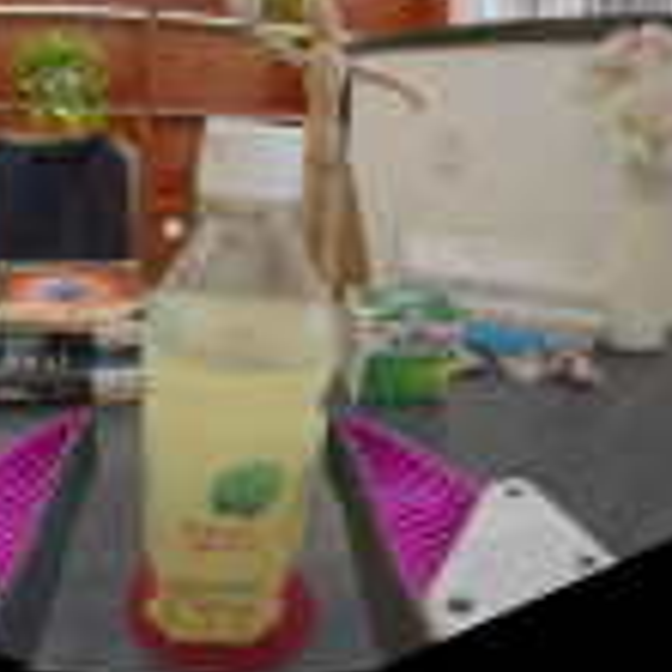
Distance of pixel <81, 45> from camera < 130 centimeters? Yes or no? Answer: no
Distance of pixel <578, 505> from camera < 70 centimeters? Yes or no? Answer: yes
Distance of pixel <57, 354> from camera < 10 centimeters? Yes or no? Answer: no
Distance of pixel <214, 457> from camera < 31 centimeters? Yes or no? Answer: yes
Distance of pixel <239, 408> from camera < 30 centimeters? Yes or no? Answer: yes
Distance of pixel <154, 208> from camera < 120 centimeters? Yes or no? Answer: no
